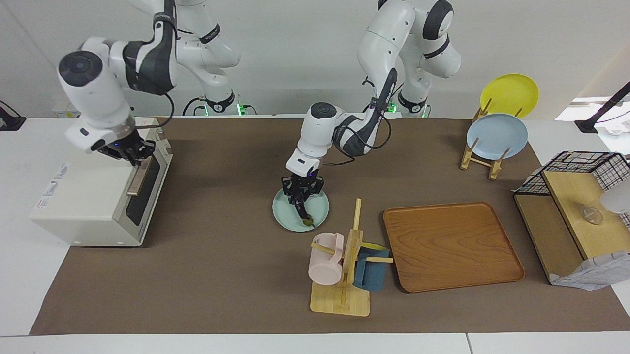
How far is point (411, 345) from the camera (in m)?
0.772
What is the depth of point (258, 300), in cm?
83.1
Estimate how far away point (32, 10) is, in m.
1.434
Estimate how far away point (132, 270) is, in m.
0.872
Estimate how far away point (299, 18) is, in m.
1.523
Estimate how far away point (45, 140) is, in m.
1.146
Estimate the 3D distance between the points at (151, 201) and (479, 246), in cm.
102.8
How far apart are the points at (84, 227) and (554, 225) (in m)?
1.367
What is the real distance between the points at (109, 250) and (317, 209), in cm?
63.8
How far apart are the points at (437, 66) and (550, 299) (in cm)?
81.3
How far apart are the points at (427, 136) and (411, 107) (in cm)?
18.2
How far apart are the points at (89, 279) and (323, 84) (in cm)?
148.6
